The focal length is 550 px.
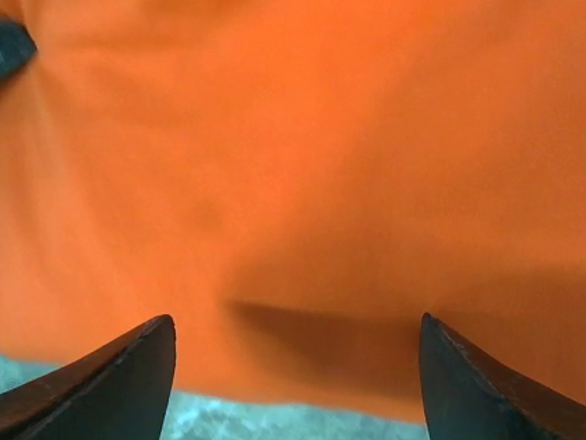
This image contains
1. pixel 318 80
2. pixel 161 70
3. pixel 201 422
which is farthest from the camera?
pixel 201 422

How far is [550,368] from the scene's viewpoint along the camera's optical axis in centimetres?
14.2

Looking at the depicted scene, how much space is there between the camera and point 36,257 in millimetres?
218

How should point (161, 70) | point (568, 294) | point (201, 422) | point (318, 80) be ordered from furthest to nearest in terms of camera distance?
1. point (201, 422)
2. point (161, 70)
3. point (318, 80)
4. point (568, 294)

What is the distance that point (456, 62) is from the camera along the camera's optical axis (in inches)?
5.79

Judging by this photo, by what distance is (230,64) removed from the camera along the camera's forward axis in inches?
6.92

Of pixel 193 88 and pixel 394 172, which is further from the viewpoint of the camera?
pixel 193 88

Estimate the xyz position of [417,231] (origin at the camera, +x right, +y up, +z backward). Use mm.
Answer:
(35, -3, -153)

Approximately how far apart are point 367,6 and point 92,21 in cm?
9.9

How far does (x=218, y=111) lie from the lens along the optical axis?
0.179 meters

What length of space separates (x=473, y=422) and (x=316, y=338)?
0.080 m

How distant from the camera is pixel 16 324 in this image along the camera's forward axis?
0.224 meters

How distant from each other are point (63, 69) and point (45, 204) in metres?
0.051

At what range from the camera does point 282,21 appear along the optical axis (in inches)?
6.54

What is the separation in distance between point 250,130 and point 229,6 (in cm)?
3.8

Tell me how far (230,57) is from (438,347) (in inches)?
4.28

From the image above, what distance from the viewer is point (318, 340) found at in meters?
0.169

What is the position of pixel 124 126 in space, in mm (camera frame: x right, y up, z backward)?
(-58, 32, -196)

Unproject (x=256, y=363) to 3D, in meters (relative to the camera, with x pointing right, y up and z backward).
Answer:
(-0.012, -0.047, -0.177)

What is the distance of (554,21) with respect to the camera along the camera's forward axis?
13.7 centimetres

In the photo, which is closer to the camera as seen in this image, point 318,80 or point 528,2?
point 528,2

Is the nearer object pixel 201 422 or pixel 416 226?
pixel 416 226

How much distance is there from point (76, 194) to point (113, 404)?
0.121 m
